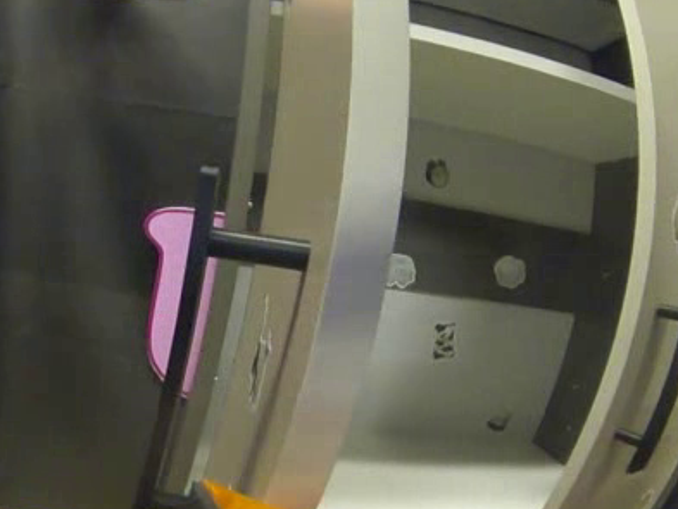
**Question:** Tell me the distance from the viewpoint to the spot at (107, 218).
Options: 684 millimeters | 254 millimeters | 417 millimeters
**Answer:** 684 millimeters

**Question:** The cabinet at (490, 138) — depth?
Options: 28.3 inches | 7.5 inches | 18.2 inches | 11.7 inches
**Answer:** 28.3 inches

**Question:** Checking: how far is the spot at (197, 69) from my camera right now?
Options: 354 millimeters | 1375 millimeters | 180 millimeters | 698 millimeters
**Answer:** 698 millimeters

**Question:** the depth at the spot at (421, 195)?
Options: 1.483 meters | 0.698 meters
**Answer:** 0.698 meters

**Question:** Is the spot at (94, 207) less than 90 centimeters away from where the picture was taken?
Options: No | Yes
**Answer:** Yes

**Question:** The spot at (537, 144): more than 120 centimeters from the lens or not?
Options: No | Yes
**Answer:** No

